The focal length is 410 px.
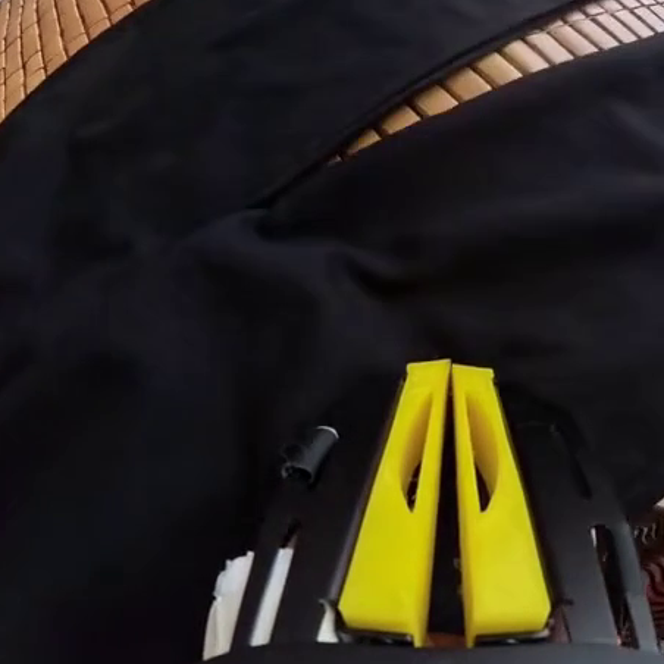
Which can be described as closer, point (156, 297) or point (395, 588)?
point (395, 588)

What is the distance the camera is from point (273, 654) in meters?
0.050

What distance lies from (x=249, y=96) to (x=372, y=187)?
0.099m

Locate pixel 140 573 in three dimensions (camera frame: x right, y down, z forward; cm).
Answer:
(-9.8, 10.8, 17.1)

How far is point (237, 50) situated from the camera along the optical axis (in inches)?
9.02

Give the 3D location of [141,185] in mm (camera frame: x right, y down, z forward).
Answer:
(-109, -79, 218)

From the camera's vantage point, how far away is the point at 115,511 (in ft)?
0.584

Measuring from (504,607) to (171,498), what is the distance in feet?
0.524

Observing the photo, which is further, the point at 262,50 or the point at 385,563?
the point at 262,50

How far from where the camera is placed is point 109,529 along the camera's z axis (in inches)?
6.92

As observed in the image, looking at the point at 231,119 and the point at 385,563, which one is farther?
the point at 231,119

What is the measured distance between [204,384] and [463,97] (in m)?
0.195

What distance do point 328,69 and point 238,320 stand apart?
0.482ft

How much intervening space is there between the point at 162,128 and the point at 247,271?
11.8 cm

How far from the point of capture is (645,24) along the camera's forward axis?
0.200 m

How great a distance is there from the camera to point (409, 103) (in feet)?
0.669

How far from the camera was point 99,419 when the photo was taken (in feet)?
0.630

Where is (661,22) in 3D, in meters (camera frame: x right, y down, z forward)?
(0.228, -0.255, 0.199)

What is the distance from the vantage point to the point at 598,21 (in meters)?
0.205

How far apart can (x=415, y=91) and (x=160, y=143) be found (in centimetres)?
14.4

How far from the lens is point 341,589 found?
0.063 m
